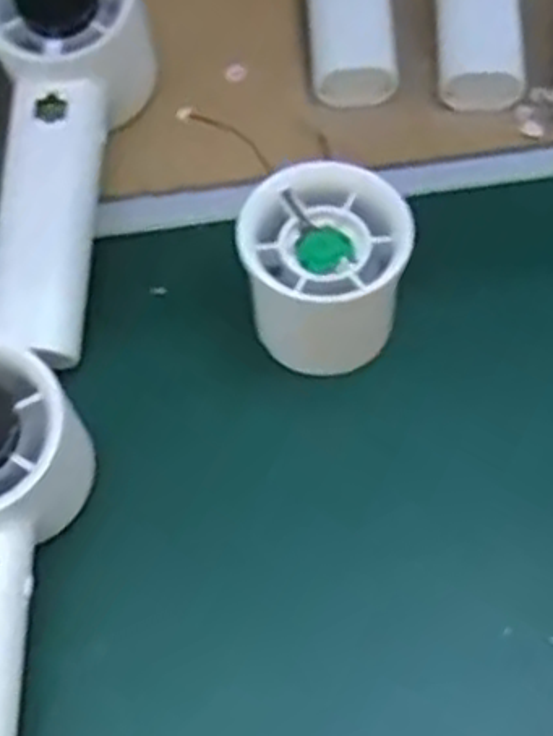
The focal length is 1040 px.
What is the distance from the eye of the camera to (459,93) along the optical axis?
0.427 m

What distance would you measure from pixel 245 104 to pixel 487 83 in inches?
3.90

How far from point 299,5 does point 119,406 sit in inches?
7.73

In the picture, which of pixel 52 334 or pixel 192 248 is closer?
pixel 52 334

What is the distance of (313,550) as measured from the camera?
0.357m

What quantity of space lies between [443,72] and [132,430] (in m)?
0.196

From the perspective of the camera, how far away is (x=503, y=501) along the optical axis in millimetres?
360

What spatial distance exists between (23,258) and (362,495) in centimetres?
14.7

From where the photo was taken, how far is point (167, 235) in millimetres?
409

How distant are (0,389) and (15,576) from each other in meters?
0.057

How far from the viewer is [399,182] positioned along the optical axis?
42.0cm

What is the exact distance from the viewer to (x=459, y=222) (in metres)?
0.411

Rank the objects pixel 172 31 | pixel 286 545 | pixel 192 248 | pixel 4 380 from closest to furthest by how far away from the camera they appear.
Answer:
pixel 4 380 < pixel 286 545 < pixel 192 248 < pixel 172 31

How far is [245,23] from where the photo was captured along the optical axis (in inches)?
17.98

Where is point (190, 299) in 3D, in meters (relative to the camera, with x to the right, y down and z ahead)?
(-0.032, -0.026, 0.397)

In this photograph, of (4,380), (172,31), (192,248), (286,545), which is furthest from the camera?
(172,31)

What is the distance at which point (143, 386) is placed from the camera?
0.380 meters

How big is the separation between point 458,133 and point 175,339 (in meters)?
0.149

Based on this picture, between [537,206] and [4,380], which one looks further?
[537,206]

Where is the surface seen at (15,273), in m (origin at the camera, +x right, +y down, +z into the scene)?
(-0.092, -0.033, 0.374)

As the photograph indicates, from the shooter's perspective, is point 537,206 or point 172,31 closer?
point 537,206

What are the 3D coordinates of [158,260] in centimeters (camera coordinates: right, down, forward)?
(-4.5, -4.1, 40.5)

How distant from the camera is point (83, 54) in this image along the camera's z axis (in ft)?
1.264
